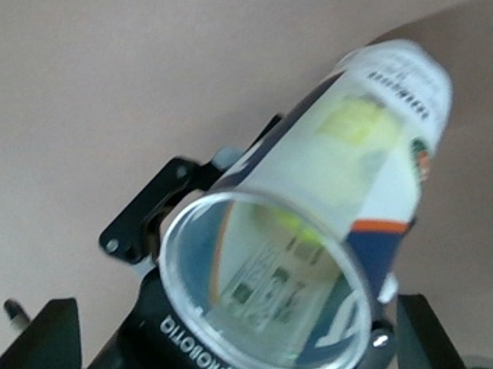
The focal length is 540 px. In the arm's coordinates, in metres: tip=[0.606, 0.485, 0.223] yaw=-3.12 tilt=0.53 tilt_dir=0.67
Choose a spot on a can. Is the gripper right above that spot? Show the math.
Can: at (276, 261)
Where the gripper would land: (400, 68)
Gap right in the image: about -0.011 m
Gap up in the image: about -0.024 m
Image right, in the arm's axes = (cos(yaw), sin(yaw)) = (cos(-3.12), sin(-3.12)) = (-1.000, -0.022)
Image up, in the arm's axes = (-sin(yaw), cos(yaw)) = (0.022, -1.000)
Move = gap right * image right + gap up * image up = -0.011 * (-1.000, -0.022) + (-0.024) * (0.022, -1.000) = (0.010, 0.024) m
New position = tip + move = (0.606, 0.485) + (0.010, 0.024) = (0.616, 0.509) m
Length of the move = sqrt(0.010^2 + 0.024^2) = 0.026 m
Lined up (within 0.02 m)? 0.026 >= 0.02, so no
